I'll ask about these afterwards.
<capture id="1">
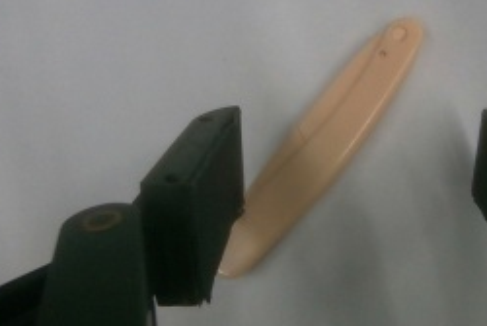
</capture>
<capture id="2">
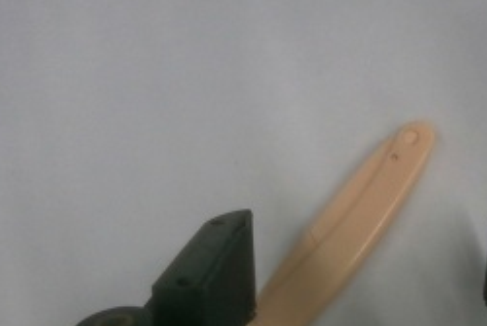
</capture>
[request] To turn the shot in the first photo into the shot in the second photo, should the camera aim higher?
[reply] yes
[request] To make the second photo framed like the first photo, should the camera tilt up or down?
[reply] down
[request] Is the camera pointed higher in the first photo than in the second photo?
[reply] no
